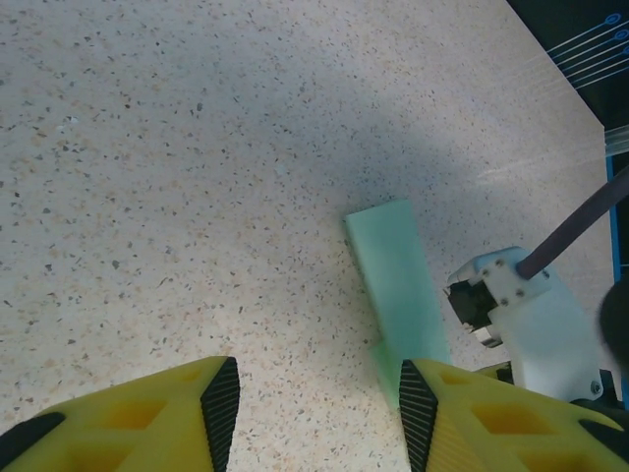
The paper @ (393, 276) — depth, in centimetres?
The distance from the camera to the paper @ (393, 276) is 31.1 cm.
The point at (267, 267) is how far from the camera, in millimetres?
The point at (267, 267) sits 243 mm from the camera.
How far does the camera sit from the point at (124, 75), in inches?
The estimated depth of the point at (124, 75) from the camera is 8.2 in.
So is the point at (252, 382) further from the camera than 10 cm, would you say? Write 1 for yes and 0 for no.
1
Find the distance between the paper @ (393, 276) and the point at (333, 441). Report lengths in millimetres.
Straight-line distance, the paper @ (393, 276) to the point at (333, 441): 129 mm.
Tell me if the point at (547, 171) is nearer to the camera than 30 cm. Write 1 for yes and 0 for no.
0
